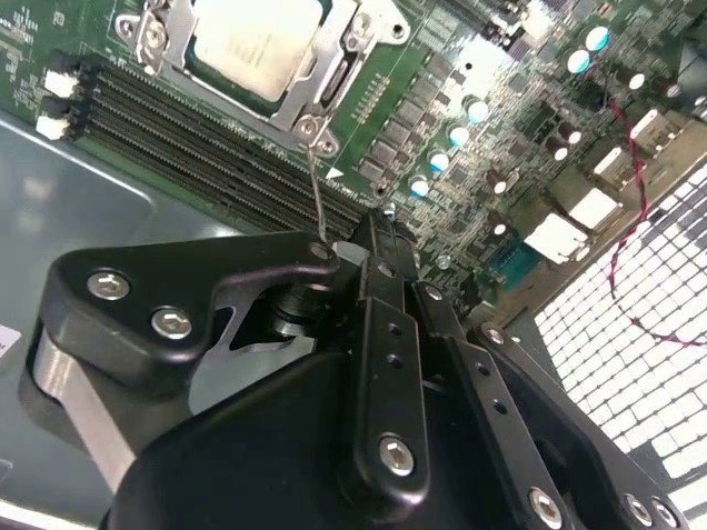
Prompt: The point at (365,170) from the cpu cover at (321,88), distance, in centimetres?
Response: approximately 3.9 centimetres

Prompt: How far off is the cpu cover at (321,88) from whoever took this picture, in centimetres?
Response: approximately 18.1 centimetres

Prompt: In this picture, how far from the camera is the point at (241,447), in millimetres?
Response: approximately 61 millimetres

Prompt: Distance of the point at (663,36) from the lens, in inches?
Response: approximately 6.7 inches

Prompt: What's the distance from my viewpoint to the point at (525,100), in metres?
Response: approximately 0.185 metres

